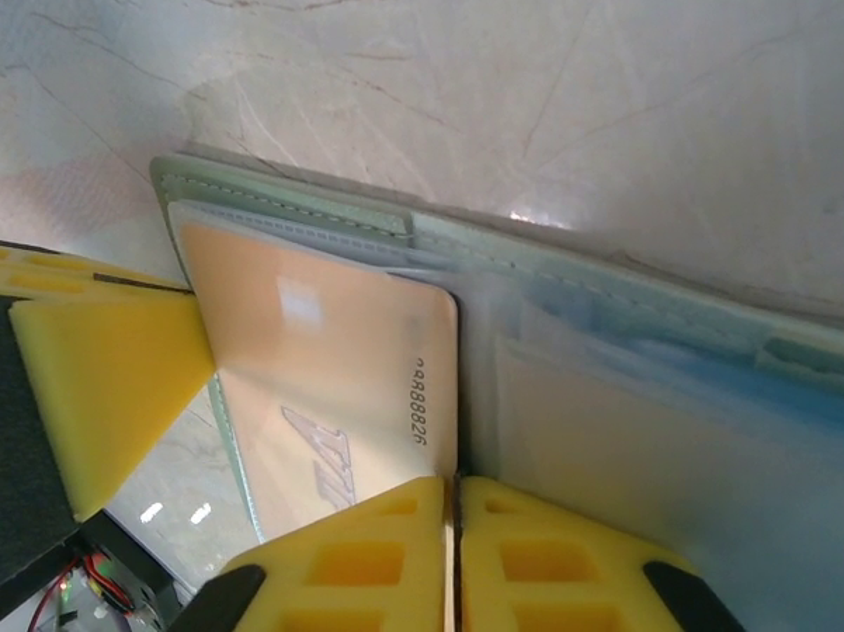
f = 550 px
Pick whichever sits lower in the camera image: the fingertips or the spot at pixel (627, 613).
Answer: the spot at pixel (627, 613)
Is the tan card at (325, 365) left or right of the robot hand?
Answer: left
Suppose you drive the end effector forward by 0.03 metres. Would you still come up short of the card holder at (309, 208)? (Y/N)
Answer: N
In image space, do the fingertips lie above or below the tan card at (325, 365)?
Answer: below
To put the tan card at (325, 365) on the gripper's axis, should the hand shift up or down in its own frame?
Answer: up
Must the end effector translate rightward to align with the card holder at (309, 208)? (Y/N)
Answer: N
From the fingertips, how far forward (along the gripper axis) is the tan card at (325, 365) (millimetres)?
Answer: 9 millimetres
